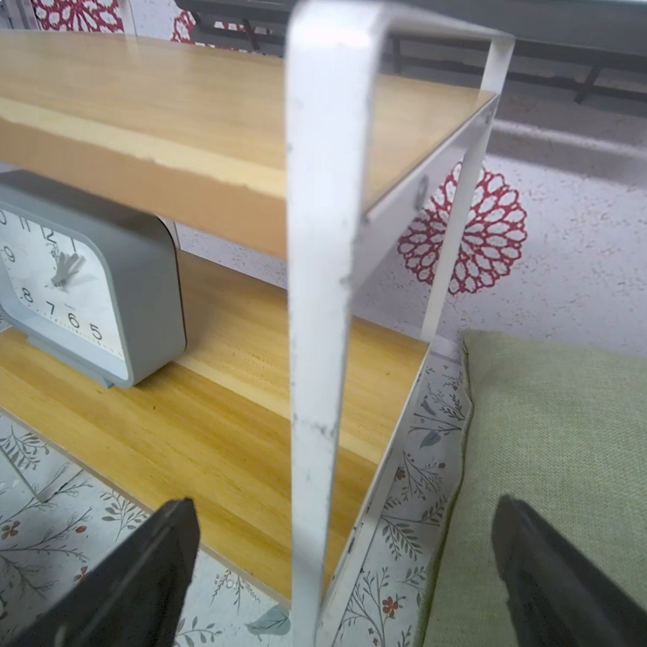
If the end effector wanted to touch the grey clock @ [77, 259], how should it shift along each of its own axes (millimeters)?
left 161, up 20 and forward 142
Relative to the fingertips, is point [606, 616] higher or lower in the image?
lower
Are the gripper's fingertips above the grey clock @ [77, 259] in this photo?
no
